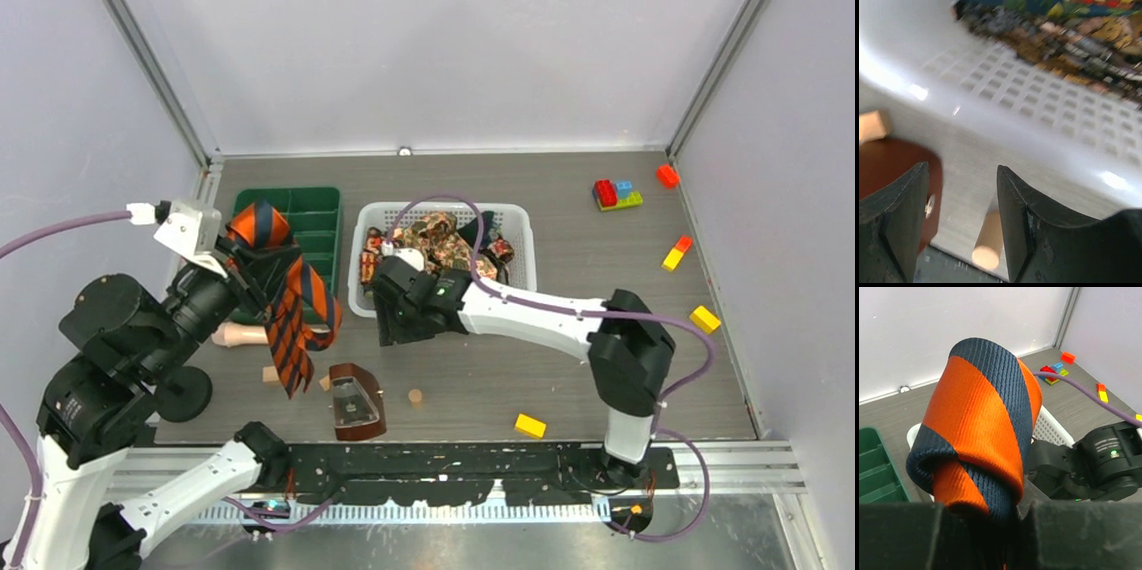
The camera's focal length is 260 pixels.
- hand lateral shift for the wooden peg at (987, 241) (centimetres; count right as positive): 2
